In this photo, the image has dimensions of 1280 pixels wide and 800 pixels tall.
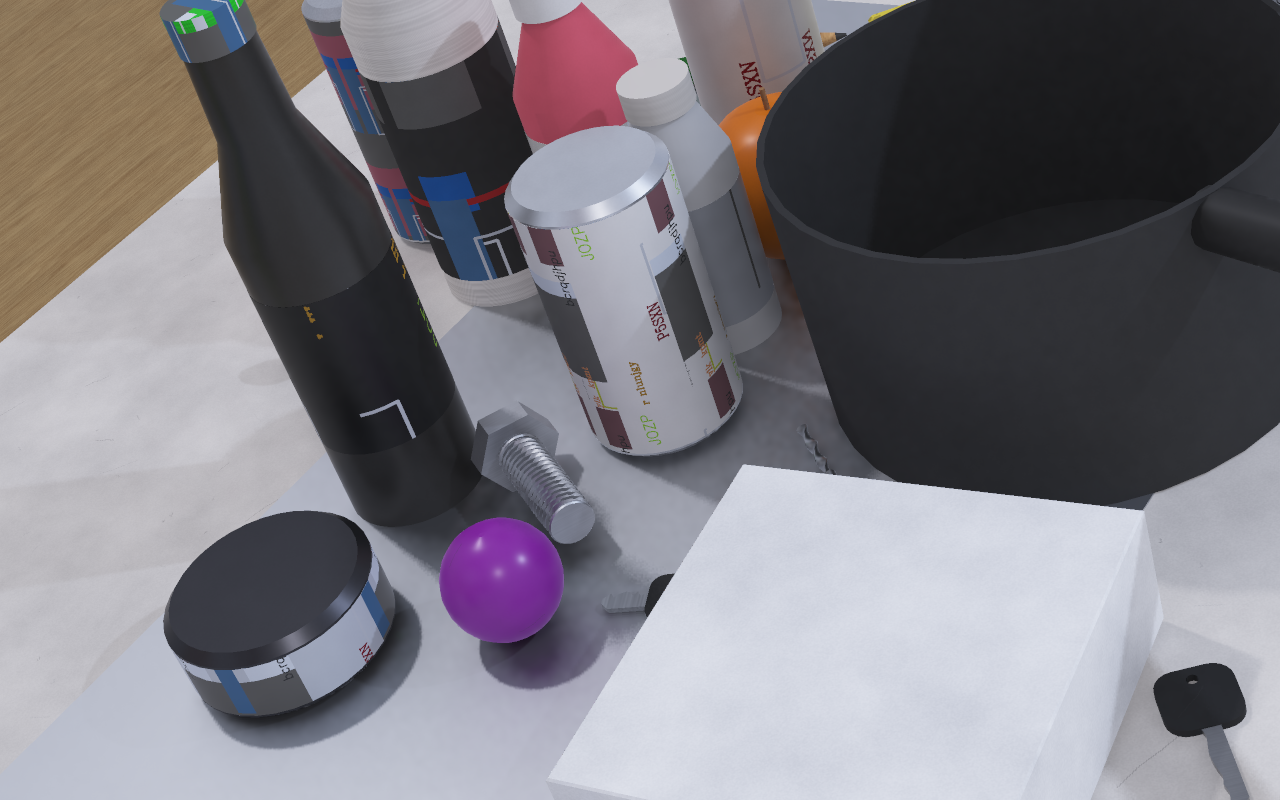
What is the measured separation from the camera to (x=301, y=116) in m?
0.766

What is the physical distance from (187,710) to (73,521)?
161 mm

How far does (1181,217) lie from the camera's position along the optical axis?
67.0 cm

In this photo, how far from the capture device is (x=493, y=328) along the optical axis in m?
0.942

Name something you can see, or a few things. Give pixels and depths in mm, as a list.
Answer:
- key [1205,714]: 649 mm
- bolt [532,469]: 811 mm

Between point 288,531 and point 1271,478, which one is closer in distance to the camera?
point 1271,478

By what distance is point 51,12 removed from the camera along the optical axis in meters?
4.035

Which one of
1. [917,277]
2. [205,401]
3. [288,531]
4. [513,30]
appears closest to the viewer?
[917,277]

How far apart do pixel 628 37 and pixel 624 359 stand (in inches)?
15.00

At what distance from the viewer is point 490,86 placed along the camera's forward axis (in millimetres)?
898

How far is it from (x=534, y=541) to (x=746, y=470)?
0.084 m

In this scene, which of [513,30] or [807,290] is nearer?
[807,290]

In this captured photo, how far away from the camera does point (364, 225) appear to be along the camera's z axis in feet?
2.549

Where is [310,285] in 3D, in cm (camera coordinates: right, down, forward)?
(-12.4, -4.3, 77.3)

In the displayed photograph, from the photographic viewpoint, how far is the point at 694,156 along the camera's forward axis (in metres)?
0.821

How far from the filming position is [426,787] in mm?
725

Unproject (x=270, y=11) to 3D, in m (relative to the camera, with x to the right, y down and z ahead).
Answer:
(-0.672, -0.706, 3.733)

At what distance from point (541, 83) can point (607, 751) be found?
1.049 feet
